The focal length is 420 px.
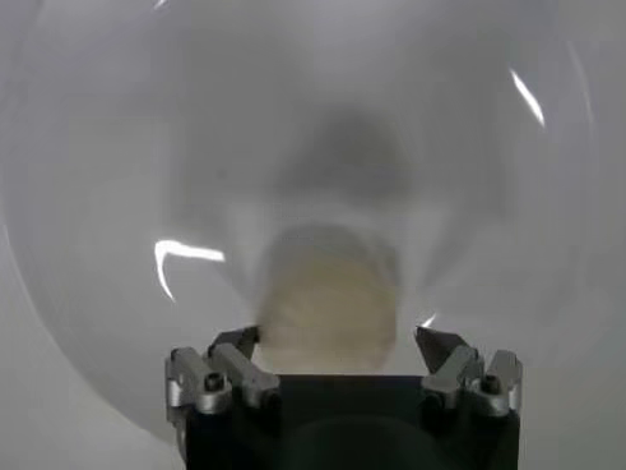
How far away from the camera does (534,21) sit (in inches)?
8.79

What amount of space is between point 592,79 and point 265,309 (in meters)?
0.24

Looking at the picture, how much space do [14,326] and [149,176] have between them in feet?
0.39

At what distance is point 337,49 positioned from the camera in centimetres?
23.1

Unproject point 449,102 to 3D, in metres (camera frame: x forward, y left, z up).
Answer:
(0.240, -0.079, 0.076)

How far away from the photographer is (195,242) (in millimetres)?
244

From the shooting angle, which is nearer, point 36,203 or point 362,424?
point 362,424

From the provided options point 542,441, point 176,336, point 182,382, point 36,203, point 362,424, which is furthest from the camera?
point 542,441

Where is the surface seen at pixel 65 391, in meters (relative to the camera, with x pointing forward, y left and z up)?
(0.253, 0.150, -0.095)

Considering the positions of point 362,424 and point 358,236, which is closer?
point 362,424

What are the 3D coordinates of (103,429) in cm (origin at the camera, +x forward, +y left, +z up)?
(25.9, 13.0, -12.1)

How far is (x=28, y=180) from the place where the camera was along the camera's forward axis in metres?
0.22

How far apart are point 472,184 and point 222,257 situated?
0.15 metres

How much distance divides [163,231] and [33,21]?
0.13m

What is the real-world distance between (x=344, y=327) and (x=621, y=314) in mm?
196

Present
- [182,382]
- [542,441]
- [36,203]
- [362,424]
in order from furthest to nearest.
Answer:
[542,441], [36,203], [182,382], [362,424]

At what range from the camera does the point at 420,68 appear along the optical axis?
0.23 m

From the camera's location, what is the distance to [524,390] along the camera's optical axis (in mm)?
281

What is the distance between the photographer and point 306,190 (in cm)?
24.4

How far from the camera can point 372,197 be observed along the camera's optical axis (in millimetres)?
248

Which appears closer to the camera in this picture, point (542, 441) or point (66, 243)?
point (66, 243)

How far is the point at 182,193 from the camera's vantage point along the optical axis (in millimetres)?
238

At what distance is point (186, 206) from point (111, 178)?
4.2 centimetres
